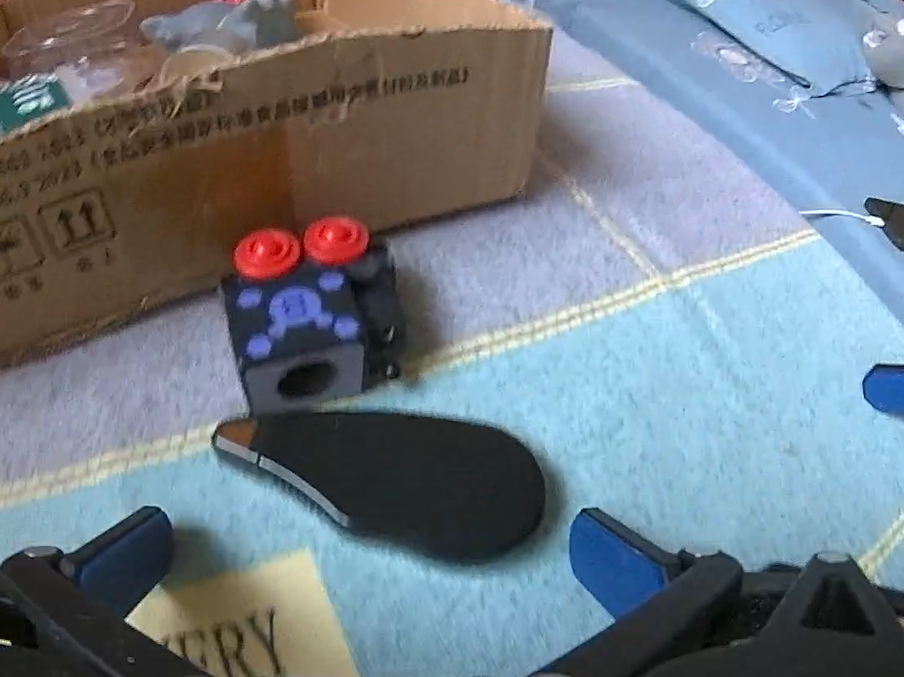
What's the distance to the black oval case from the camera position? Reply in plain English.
It's about 14.8cm away.
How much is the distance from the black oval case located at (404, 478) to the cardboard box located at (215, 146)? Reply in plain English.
It's about 10.5cm.
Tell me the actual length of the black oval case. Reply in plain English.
Looks like 8.4cm.
